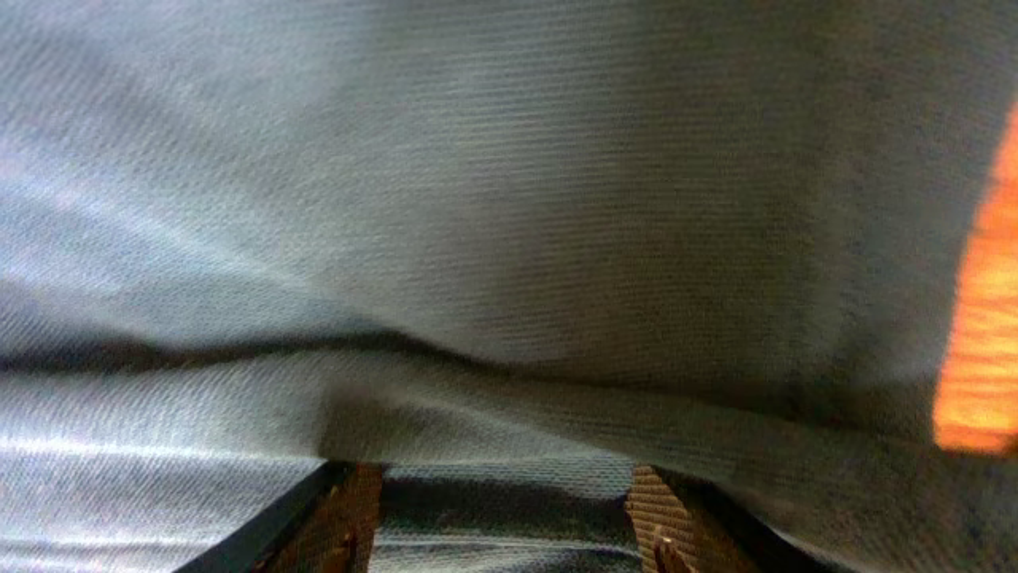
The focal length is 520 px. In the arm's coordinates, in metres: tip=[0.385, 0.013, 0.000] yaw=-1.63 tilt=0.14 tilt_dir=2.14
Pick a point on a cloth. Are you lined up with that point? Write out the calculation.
Cloth: pixel (447, 236)
Going straight down, the gripper lands at: (503, 474)
Error right in the picture ≈ -0.009 m
Error up in the picture ≈ 0.047 m
Picture right, in the arm's axes = (cos(yaw), sin(yaw)) = (cos(-1.63), sin(-1.63)) = (-0.059, -0.998)
Picture up, in the arm's axes = (-sin(yaw), cos(yaw)) = (0.998, -0.059)
Move = error right * picture right + error up * picture up = -0.009 * (-0.059, -0.998) + 0.047 * (0.998, -0.059) = (0.047, 0.006) m
New position = tip + move = (0.385, 0.013) + (0.047, 0.006) = (0.432, 0.019) m
Distance to move = sqrt(0.047^2 + 0.006^2) = 0.047 m
Lined up (within 0.02 m)? 0.047 >= 0.02, so no
